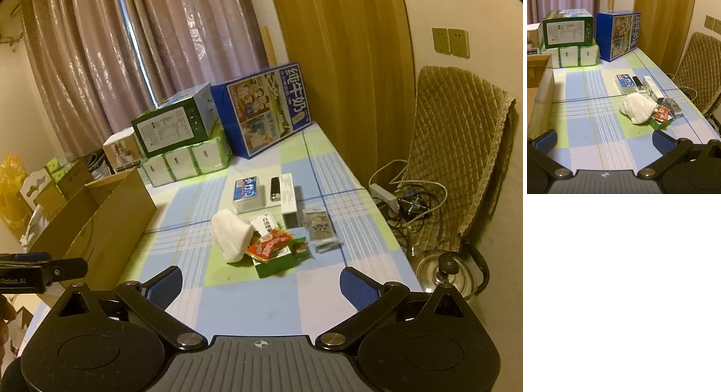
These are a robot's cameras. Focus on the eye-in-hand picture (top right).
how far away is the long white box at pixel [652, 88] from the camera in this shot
Somewhere near 489 mm.
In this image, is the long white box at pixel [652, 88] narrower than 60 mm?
Yes.
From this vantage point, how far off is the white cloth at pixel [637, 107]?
Roughly 395 mm.
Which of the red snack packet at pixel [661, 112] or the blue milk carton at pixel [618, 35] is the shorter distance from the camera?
Should be the red snack packet.
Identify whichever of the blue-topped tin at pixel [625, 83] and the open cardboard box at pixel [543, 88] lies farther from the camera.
The blue-topped tin is more distant.
